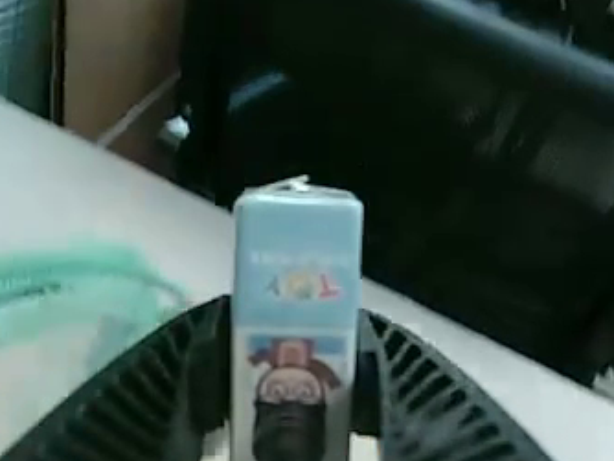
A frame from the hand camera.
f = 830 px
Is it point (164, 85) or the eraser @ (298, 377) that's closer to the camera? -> The eraser @ (298, 377).
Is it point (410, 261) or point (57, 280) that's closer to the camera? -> Point (57, 280).
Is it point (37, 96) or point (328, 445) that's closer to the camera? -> Point (328, 445).
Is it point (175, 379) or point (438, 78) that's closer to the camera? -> Point (175, 379).
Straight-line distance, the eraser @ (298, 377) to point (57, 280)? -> roughly 39.4 cm
